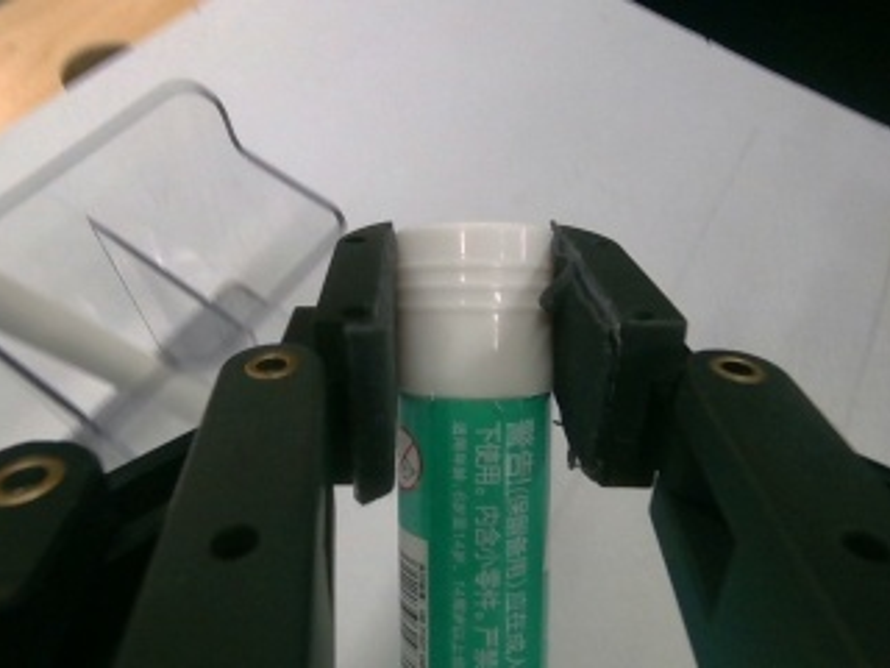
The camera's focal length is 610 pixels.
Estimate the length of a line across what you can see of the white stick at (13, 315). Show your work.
Physical span: about 1.1 cm
Edges: (5, 333), (27, 291)
Span in pixels = sqrt((27 - 5)^2 + (333 - 291)^2) = 47 px
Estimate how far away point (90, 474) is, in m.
0.062
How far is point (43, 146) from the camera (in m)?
0.276
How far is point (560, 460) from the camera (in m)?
0.240
